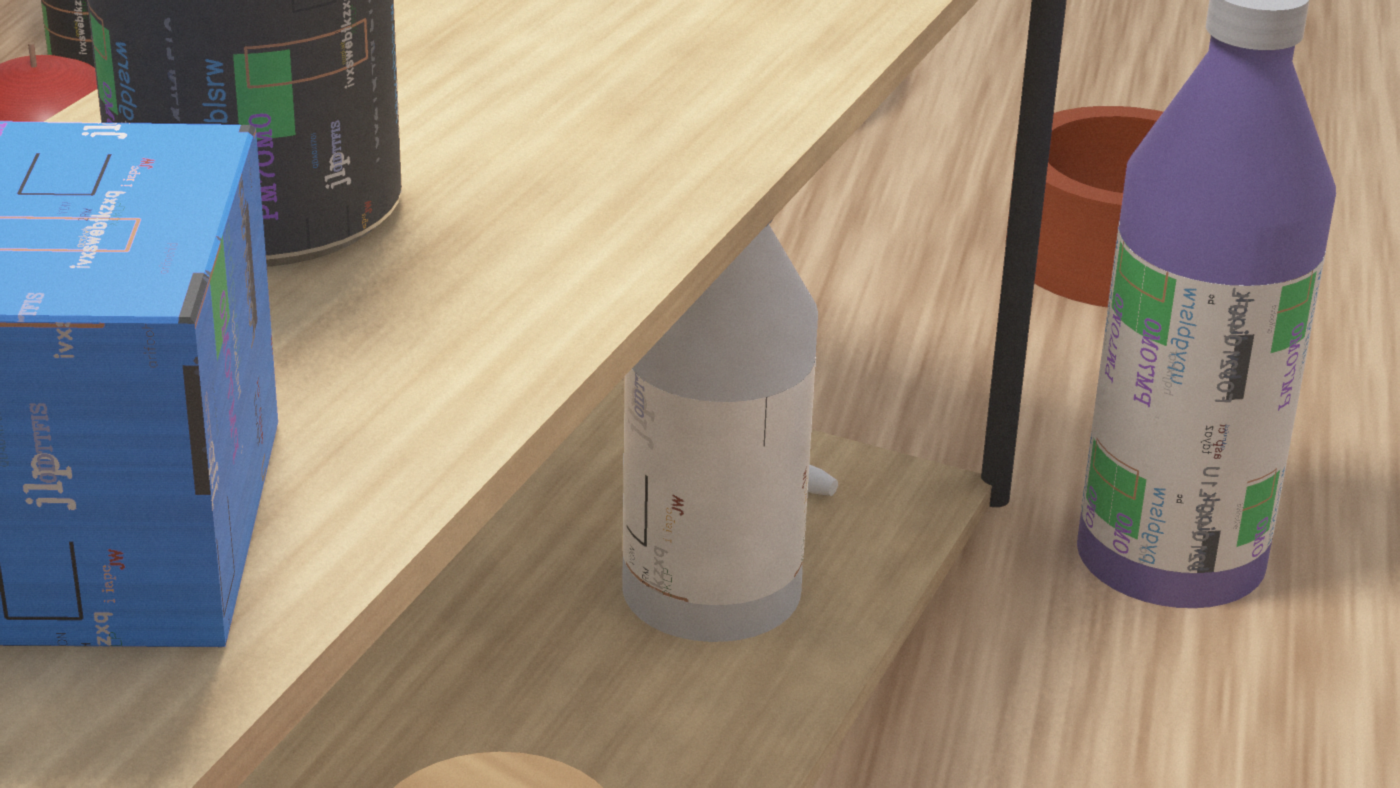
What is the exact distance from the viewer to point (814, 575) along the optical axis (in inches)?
32.21

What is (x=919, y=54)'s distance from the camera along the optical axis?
25.88 inches

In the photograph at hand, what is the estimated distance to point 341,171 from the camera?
525mm

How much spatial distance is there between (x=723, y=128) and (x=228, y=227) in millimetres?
209

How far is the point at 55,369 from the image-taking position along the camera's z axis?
385mm

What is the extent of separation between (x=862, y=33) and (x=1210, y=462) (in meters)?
0.222

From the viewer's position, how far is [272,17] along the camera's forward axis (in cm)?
49.8

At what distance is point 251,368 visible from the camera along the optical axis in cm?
44.0

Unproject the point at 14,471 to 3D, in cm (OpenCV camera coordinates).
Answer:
(-11.3, 1.3, 39.5)

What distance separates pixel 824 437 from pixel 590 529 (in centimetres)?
10.5

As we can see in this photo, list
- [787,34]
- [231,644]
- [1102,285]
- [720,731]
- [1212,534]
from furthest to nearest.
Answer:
1. [1102,285]
2. [1212,534]
3. [720,731]
4. [787,34]
5. [231,644]

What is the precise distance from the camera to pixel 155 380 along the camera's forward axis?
1.267 ft

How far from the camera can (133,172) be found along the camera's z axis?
424 mm

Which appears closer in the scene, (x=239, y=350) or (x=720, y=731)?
(x=239, y=350)

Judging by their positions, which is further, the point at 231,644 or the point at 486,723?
the point at 486,723

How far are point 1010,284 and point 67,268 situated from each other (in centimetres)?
48.1

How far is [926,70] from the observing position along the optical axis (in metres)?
1.203

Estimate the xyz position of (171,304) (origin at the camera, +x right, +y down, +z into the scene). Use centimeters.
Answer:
(-8.5, -1.4, 38.4)

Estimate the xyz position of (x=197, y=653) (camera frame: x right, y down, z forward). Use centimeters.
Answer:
(-8.7, 4.5, 41.4)

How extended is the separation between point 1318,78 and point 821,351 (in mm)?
385

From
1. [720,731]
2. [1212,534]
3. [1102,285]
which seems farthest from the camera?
[1102,285]

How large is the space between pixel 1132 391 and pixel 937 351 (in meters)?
0.181

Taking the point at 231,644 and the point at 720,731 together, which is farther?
the point at 720,731
